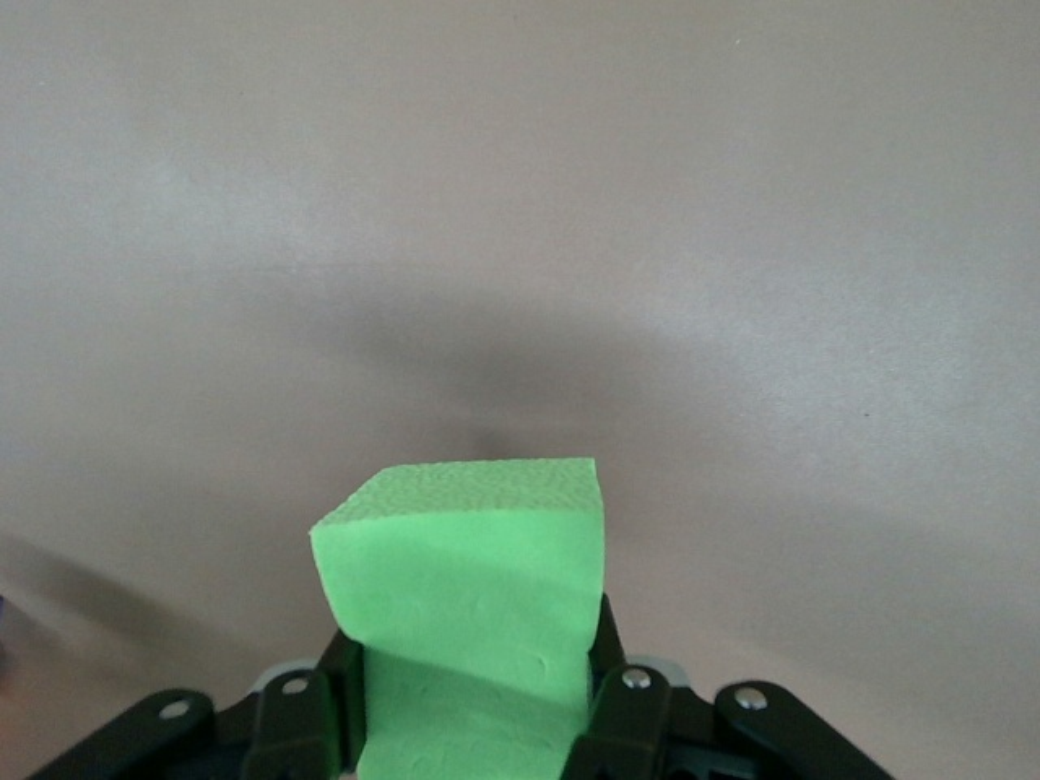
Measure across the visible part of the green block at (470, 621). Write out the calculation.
Real span: about 5.4 cm
Edge pixels: (339, 626), (597, 617)
Span in the image = sqrt((597 - 339)^2 + (626 - 617)^2) = 258 px
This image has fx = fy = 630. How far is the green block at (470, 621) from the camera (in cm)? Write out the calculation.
Distance = focal length * real span / span in the image = 630 * 5.4 / 258 = 13.2 cm
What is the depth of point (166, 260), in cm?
35.9
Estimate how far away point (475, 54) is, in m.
0.311
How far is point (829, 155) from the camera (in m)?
0.276
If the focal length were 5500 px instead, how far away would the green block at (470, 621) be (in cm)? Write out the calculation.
Distance = focal length * real span / span in the image = 5500 * 5.4 / 258 = 115.1 cm
